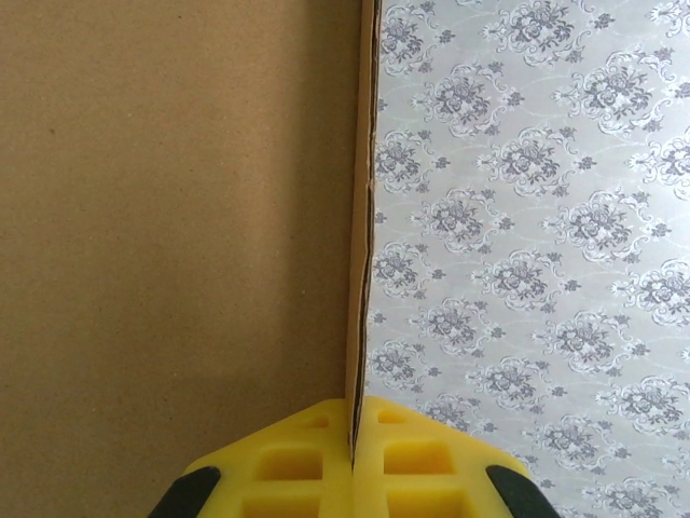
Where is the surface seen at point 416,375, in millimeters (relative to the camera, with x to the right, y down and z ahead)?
(81, 134, 488)

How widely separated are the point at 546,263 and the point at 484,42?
21.6cm

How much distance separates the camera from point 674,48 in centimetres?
33.9

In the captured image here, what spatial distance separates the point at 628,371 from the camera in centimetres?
40.9

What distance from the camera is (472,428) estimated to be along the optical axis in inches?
18.92

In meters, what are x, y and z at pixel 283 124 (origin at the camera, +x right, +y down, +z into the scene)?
(-0.020, -0.042, 0.130)

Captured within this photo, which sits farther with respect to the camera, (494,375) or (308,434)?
(494,375)

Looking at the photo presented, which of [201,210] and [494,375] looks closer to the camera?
[201,210]

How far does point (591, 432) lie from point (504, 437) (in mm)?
88

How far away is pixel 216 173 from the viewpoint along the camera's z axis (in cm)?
13.2

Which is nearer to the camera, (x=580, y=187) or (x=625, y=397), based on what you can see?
(x=580, y=187)

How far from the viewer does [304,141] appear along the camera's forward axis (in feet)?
0.42

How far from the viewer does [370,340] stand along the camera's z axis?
497 mm

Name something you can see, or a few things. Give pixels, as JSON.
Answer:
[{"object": "upright cardboard panel", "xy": [174, 216]}]

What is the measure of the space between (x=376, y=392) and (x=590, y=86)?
15.26 inches

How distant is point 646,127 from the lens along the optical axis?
0.36 metres

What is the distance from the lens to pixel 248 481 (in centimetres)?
6.1
